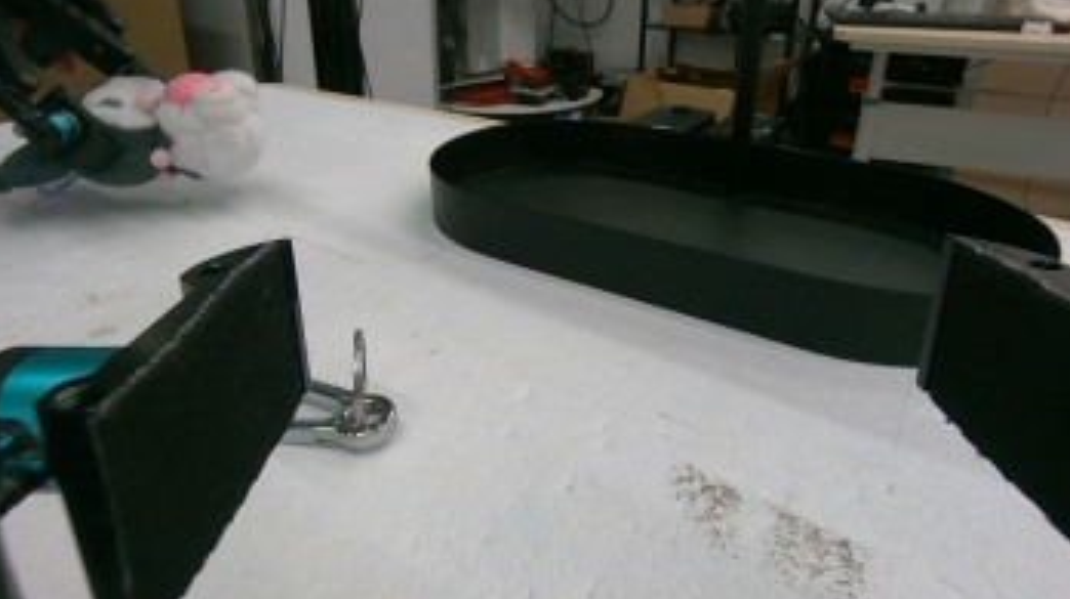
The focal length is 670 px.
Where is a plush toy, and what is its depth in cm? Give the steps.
Pixel: (179, 127)
Edges: (114, 78), (120, 185)
Size in pixels = sqrt((120 - 114)**2 + (185 - 78)**2) = 107 px
Real size ~ 5.5 cm
Depth = focal length * real size / size in pixels = 670 * 5.5 / 107 = 34.4 cm
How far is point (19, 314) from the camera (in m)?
0.262
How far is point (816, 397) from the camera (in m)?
0.212
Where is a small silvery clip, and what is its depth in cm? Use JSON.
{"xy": [352, 425], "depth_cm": 19.0}
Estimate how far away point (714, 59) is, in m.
3.210
